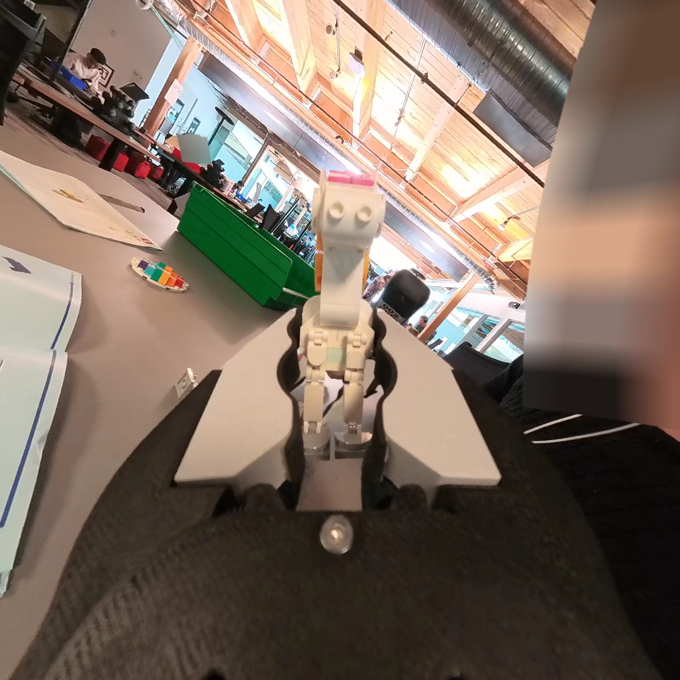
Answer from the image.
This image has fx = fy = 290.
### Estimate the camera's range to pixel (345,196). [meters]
The depth is 0.09 m.

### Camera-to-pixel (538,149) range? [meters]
It's roughly 2.21 m from the lens.

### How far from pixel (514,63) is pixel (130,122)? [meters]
3.21 m or so.

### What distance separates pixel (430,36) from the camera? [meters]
It's roughly 2.00 m from the lens.

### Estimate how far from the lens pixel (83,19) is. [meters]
4.35 m or so.

